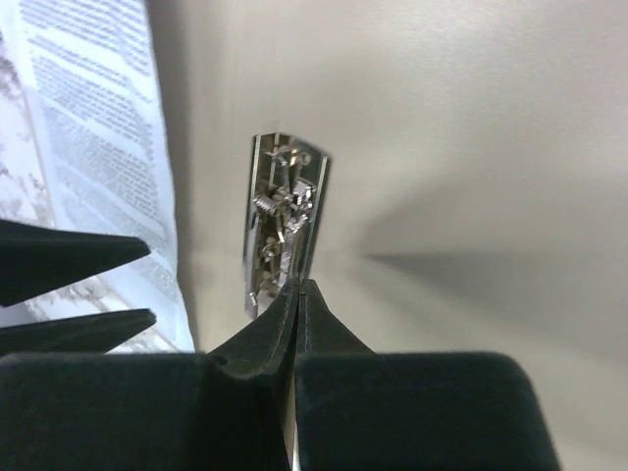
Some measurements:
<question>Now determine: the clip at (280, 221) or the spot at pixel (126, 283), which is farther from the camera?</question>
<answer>the spot at pixel (126, 283)</answer>
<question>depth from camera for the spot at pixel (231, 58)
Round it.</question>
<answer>7 inches</answer>
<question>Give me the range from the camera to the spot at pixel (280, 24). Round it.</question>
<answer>6 inches</answer>
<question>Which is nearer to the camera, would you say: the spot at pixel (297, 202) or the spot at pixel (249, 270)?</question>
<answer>the spot at pixel (297, 202)</answer>
